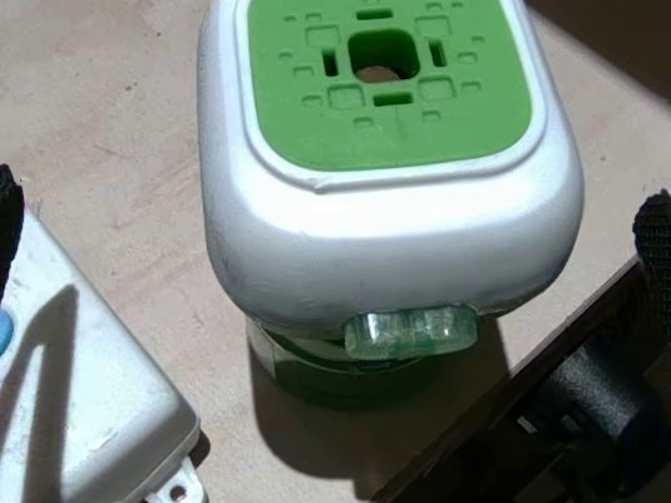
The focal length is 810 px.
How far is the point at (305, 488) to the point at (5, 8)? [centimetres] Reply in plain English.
The estimated distance from the point at (5, 8) to the point at (305, 488) is 16.2 centimetres.

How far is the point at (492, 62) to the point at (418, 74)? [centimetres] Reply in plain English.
The estimated distance from the point at (418, 74) to the point at (492, 62) is 1.0 centimetres.

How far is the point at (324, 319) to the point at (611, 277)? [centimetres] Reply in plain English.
The estimated distance from the point at (611, 277) to the point at (324, 319) is 10.7 centimetres.

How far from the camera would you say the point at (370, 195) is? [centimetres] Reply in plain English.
The z-distance from the camera to the point at (370, 195) is 10.2 centimetres.

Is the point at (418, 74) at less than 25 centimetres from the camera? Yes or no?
Yes.

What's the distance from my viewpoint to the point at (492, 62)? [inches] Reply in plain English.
The point at (492, 62) appears at a camera distance of 4.3 inches.

